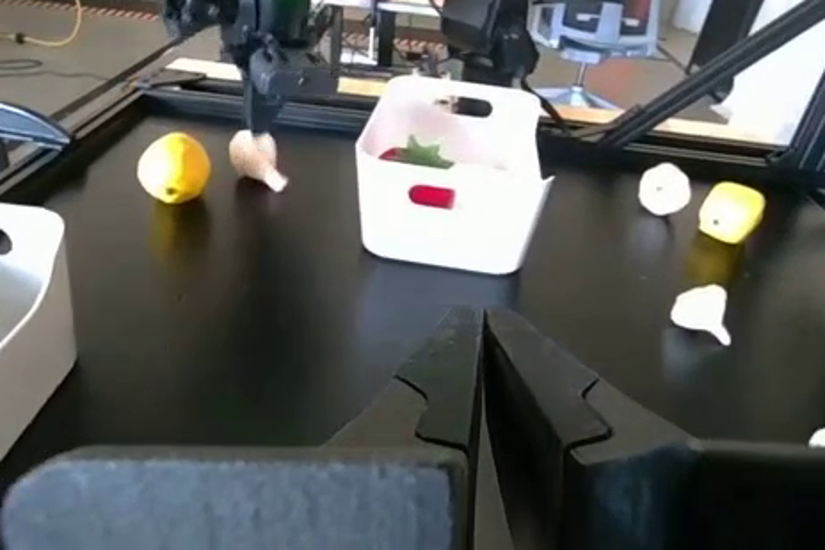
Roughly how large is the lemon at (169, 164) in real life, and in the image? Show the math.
Physical size: about 5.3 cm
Endpoints: (150, 145), (200, 195)
Size in pixels = sqrt((200 - 150)^2 + (195 - 145)^2) = 71 px
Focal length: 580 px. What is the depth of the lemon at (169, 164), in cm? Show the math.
Distance = focal length * physical size / size in pixels = 580 * 5.3 / 71 = 43.3 cm
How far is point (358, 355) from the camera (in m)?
0.339
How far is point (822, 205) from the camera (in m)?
0.586
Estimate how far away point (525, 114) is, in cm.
52.9
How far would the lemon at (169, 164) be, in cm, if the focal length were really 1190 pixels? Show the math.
Distance = focal length * physical size / size in pixels = 1190 * 5.3 / 71 = 88.8 cm
